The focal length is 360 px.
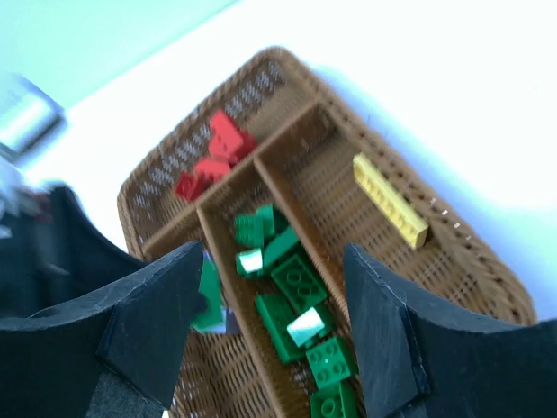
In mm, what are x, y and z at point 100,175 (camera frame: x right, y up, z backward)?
(-311, 59, -618)

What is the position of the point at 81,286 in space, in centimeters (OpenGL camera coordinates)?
(-10.8, -4.2, -19.5)

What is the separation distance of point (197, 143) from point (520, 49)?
371 mm

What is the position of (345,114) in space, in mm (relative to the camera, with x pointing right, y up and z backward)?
(62, 88, -330)

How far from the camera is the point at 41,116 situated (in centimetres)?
19.7

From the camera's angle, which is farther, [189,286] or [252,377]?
[252,377]

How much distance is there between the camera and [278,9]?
0.533m

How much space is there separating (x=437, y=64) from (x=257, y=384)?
37.1 centimetres

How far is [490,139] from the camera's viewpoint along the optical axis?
1.032 feet

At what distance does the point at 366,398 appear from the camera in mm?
109

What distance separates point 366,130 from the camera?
0.311 m

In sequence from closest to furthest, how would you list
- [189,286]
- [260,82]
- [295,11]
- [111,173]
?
1. [189,286]
2. [260,82]
3. [295,11]
4. [111,173]

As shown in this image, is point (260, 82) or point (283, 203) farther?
point (260, 82)

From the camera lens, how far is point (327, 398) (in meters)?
0.281

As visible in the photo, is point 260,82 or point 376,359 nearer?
point 376,359

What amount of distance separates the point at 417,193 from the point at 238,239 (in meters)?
0.190

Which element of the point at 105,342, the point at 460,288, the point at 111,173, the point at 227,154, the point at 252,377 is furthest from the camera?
the point at 111,173

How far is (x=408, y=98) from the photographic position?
37.0cm

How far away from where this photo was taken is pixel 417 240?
0.286m

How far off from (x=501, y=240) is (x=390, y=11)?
11.99 inches

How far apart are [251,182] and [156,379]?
0.303 m

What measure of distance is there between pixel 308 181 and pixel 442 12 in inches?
9.51

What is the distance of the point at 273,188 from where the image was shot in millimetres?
343
